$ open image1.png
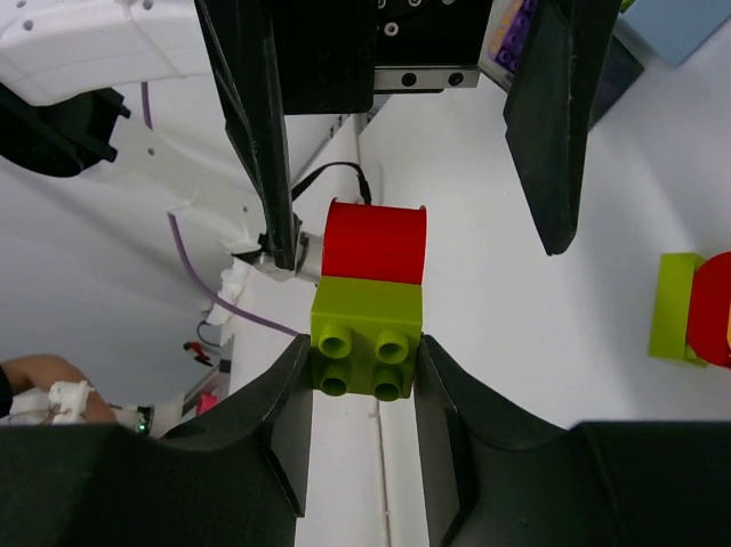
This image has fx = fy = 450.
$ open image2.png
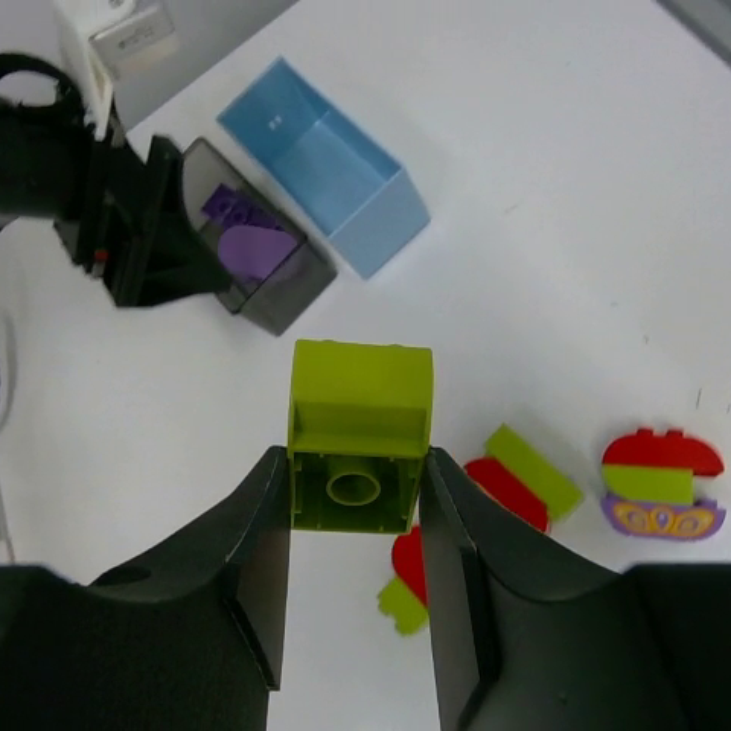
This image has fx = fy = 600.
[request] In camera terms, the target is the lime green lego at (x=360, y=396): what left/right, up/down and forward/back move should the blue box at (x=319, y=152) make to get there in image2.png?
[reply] 42mm right / 199mm down / 394mm back
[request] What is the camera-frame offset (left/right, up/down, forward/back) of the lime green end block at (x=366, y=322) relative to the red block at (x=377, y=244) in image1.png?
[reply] 3mm left / 23mm down / 13mm back
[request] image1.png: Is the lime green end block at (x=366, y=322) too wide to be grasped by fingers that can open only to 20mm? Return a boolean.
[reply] true
